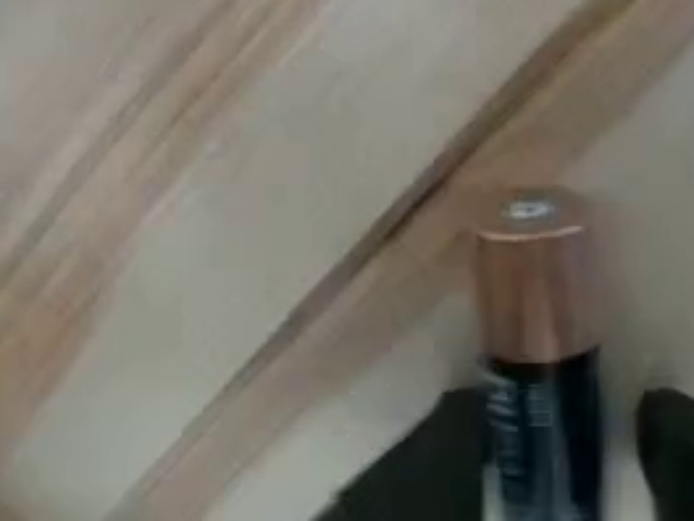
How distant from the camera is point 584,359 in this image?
3.31 inches

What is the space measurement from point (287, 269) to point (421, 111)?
0.077 ft

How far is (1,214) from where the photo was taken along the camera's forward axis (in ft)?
0.33

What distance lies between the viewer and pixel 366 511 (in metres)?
0.07

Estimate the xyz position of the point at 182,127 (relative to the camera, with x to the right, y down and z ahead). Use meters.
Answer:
(-0.016, -0.013, 0.090)

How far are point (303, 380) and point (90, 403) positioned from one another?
0.095 feet

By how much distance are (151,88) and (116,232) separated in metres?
0.02

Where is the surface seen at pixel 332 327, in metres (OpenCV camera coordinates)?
(-0.001, 0.007, 0.096)

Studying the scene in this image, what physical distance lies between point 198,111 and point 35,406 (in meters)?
0.05

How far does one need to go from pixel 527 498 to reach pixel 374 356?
2.3 centimetres

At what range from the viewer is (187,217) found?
0.10 metres

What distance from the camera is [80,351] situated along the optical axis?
10.8cm

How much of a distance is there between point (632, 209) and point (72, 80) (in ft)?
0.19

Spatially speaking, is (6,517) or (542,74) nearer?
(542,74)

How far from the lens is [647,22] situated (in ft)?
0.24

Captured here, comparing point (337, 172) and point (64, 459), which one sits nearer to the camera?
point (337, 172)

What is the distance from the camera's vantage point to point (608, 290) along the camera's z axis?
83 millimetres

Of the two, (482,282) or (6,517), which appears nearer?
(482,282)

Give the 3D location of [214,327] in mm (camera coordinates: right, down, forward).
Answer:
(-15, 8, 101)

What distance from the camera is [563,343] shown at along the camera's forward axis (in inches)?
3.25

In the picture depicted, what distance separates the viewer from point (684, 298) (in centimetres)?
8.2
